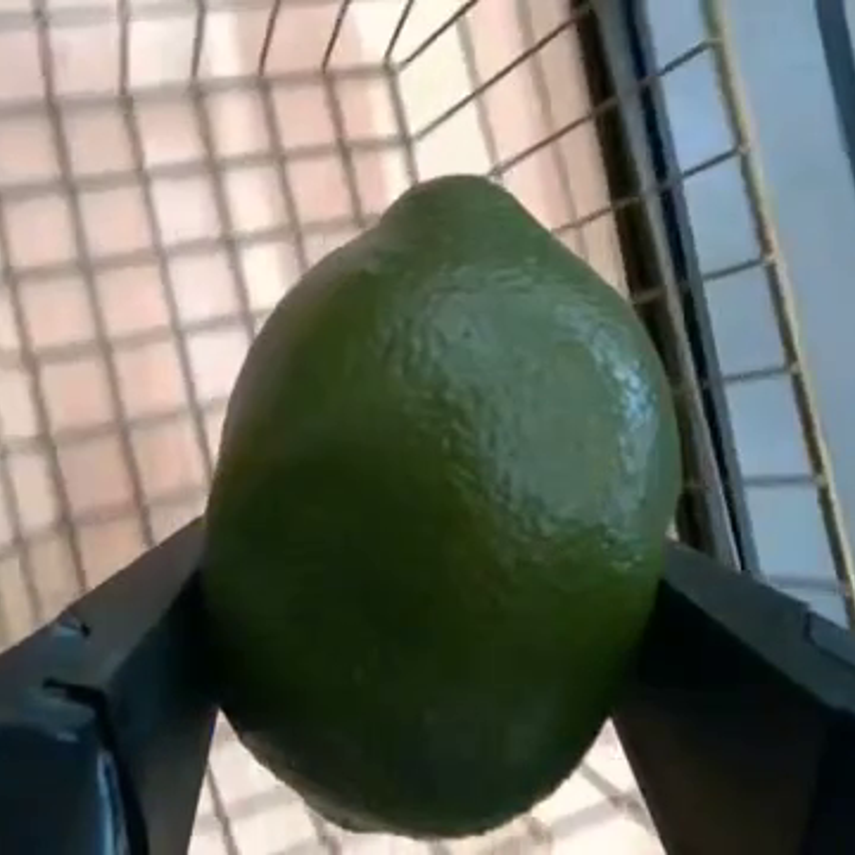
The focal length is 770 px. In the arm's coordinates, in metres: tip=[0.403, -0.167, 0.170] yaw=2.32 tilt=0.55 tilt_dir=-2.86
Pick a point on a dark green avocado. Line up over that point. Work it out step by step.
Dark green avocado: at (440, 514)
Going straight down, the gripper lands at: (398, 562)
Error right in the image ~ -0.011 m, ignoring height (the point only appears right of the landing spot because of the viewpoint)
Error up in the image ~ 0.006 m
Image right, in the arm's axes = (cos(yaw), sin(yaw)) = (cos(2.32), sin(2.32)) = (-0.681, 0.732)
Image up, in the arm's axes = (-sin(yaw), cos(yaw)) = (-0.732, -0.681)
Move = error right * image right + error up * image up = -0.011 * (-0.681, 0.732) + 0.006 * (-0.732, -0.681) = (0.003, -0.012) m
Goal = tip + move = (0.403, -0.167) + (0.003, -0.012) = (0.406, -0.179) m
Length of the move = sqrt(0.003**2 + (-0.012)**2) = 0.012 m
Lined up before moving (within 0.02 m)? 0.012 < 0.02, so yes
